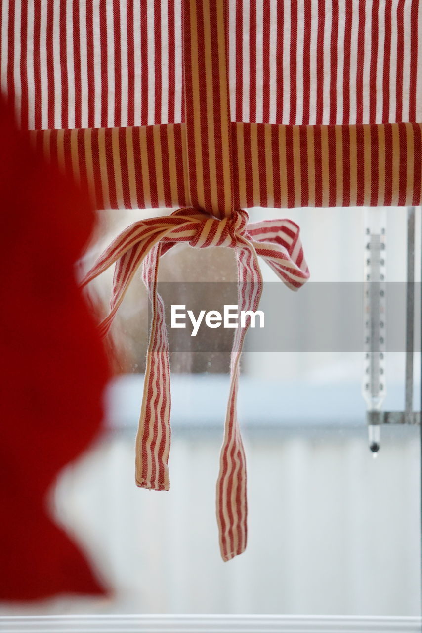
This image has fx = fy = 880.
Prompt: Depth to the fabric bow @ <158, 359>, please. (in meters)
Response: 0.726 m

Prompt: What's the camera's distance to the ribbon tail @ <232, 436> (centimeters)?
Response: 71.6 cm

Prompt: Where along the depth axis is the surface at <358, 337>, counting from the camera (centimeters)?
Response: 84.7 cm

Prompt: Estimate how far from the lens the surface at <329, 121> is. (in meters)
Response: 0.724 m

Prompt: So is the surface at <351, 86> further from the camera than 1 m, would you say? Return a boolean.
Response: false

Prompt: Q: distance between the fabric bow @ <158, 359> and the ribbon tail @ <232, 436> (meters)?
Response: 0.087 m

